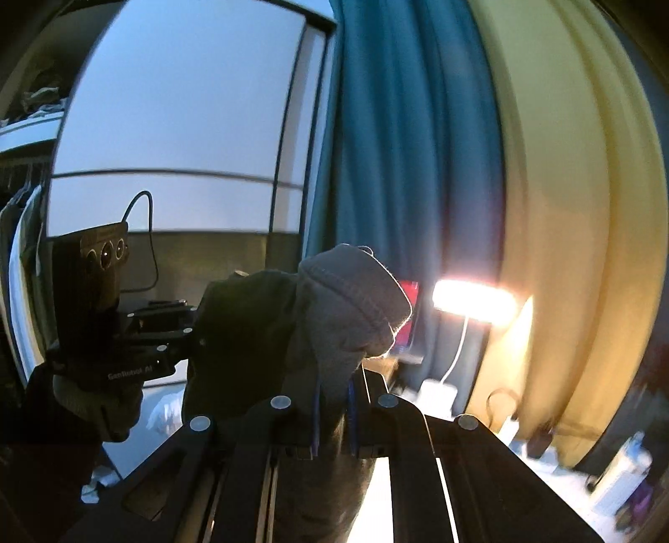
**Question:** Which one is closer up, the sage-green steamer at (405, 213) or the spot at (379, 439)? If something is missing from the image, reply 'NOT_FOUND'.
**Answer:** NOT_FOUND

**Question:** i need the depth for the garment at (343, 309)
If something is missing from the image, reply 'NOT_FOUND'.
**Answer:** roughly 103 millimeters

